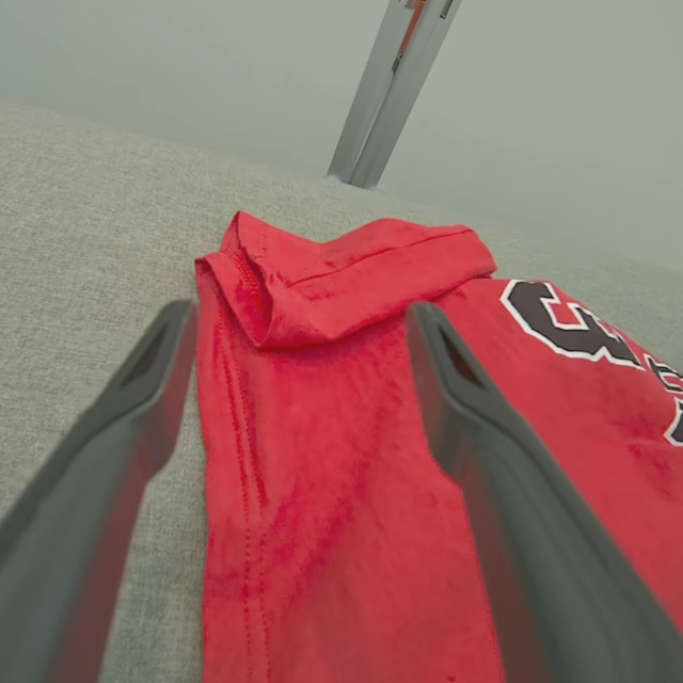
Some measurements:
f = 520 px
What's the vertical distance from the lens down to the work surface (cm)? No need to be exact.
16
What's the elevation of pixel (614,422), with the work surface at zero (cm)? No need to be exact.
2
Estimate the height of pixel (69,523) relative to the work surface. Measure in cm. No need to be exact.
10
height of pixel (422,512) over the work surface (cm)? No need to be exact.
3
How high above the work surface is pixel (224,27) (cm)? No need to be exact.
0
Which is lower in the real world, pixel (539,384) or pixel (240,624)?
pixel (240,624)
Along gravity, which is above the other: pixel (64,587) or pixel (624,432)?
pixel (64,587)
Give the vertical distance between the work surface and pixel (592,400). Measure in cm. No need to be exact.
3
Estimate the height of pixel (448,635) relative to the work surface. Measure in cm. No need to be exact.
2
